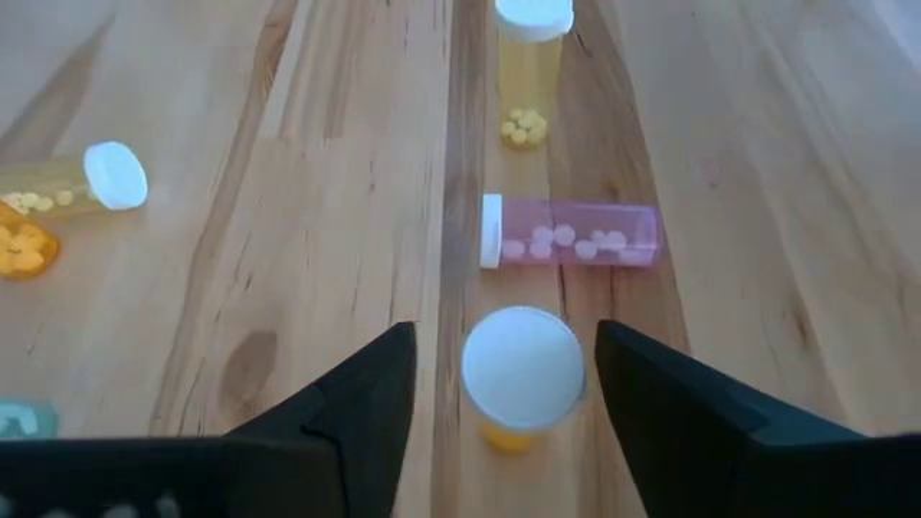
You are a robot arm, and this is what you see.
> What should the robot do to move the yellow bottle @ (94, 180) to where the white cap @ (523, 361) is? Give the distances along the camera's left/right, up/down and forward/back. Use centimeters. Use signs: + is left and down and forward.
-15.5, 5.1, -8.1
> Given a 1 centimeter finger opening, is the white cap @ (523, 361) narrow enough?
nope
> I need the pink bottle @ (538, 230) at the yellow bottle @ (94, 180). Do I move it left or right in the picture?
left
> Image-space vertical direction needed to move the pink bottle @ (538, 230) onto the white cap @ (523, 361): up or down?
down
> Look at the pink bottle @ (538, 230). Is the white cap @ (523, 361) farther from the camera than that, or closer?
closer
